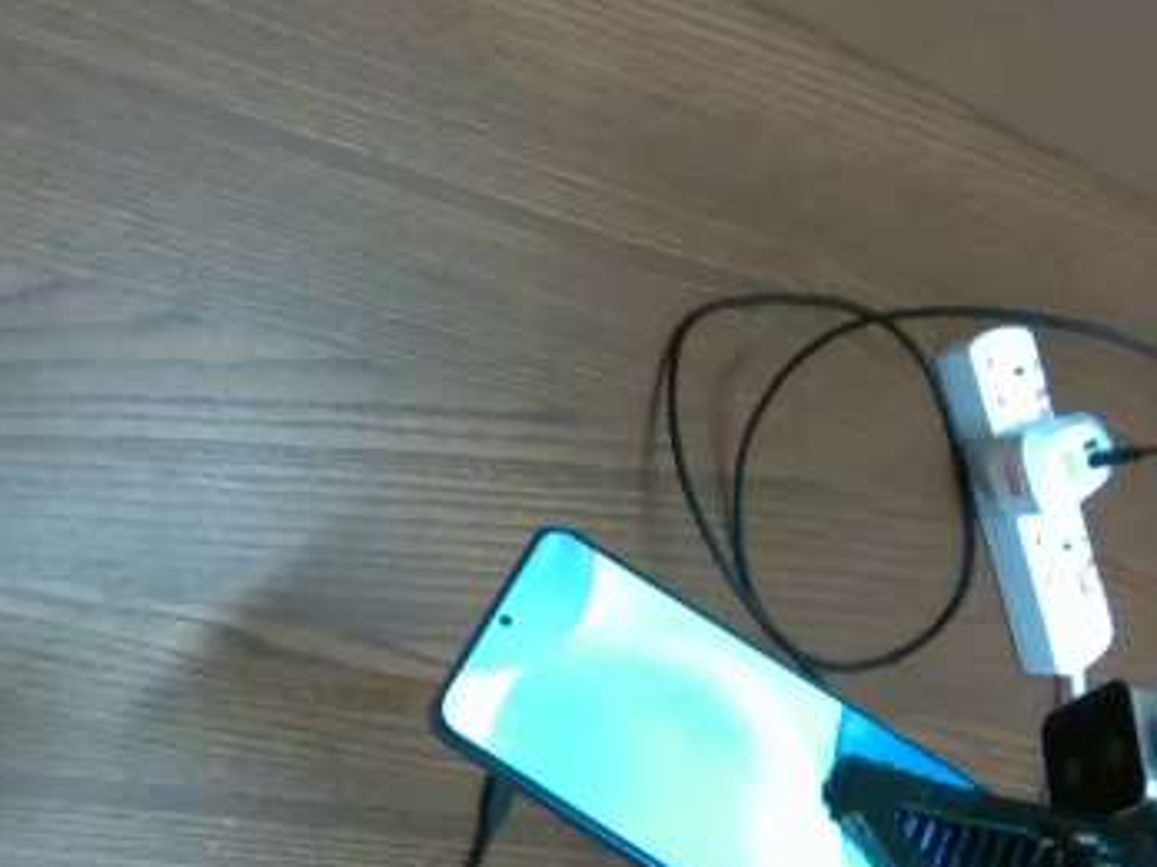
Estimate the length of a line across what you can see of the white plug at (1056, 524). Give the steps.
Actual span ≈ 20.6 cm
Edges: (1004, 327), (1093, 661)
Apparent span = √((1093 − 1004)² + (661 − 327)²) = 346 px
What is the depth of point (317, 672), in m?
0.460
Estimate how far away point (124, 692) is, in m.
0.426
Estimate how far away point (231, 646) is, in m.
0.445
